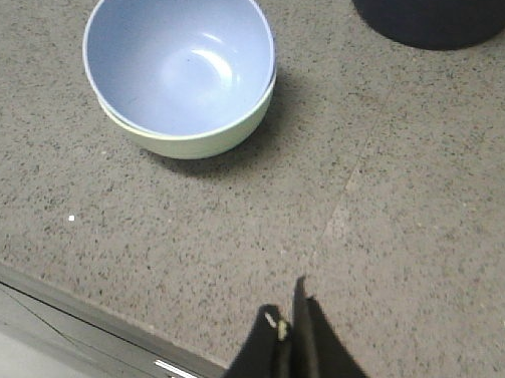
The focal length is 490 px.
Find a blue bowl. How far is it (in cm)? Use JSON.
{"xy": [180, 47], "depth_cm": 39.7}
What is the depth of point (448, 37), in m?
0.436
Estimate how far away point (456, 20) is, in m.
0.420
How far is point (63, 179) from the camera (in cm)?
38.6
